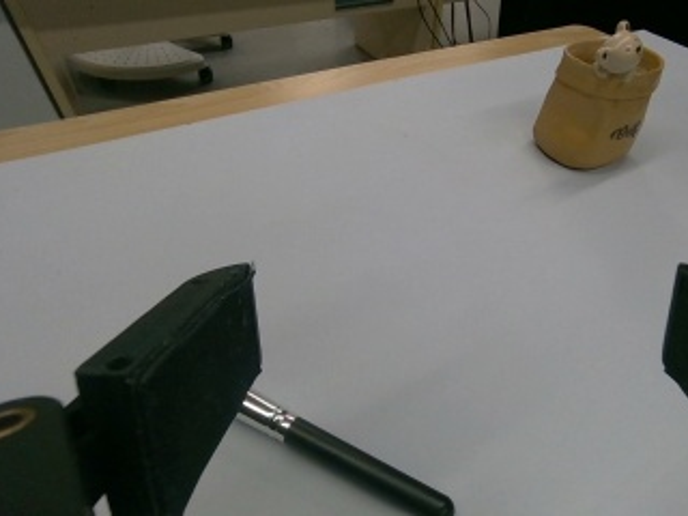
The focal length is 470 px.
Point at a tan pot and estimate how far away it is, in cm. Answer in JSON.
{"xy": [598, 106], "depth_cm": 33.4}
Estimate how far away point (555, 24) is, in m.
1.28
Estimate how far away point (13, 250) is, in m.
0.27
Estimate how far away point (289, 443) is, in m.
0.20
